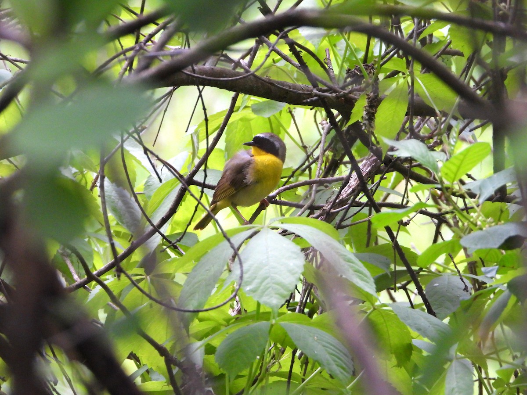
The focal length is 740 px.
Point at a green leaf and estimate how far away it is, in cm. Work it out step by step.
Position in the image: (77, 122)
Opposite edges: (16, 148), (144, 95)
Size in the image = √((144 - 16)² + (148 - 95)²) = 139 px
Real size ≈ 7.9 cm
Distance = focal length × real size / size in the image = 740 × 7.9 / 139 = 42.1 cm
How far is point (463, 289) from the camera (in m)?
0.757
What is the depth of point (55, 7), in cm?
43.8
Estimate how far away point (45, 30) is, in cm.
44.1
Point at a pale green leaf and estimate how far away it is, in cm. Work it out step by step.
Position in the image: (335, 256)
Opposite edges: (283, 223), (376, 292)
Size in the image = √((376 - 283)² + (292 - 223)²) = 116 px
Real size ≈ 9.9 cm
Distance = focal length × real size / size in the image = 740 × 9.9 / 116 = 63.2 cm
